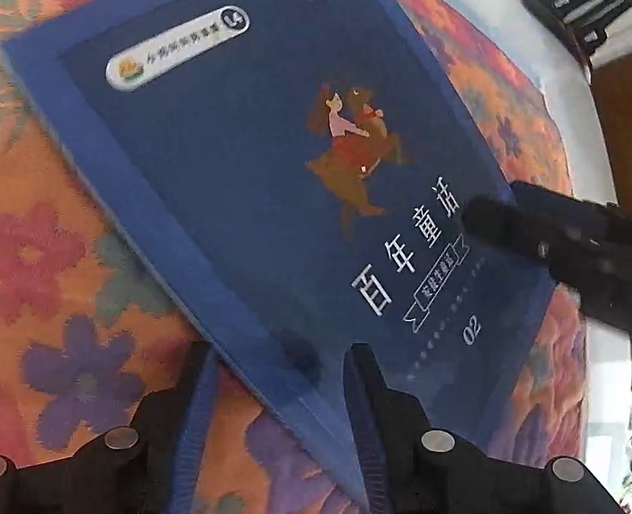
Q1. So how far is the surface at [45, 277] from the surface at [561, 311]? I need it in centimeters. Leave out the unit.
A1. 26.3

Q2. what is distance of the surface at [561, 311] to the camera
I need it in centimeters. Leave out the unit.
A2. 24.0

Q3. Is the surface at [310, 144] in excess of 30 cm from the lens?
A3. no

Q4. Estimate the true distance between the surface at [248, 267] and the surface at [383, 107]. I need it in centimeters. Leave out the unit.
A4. 8.9

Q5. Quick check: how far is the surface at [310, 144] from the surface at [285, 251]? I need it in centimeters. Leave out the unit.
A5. 3.9

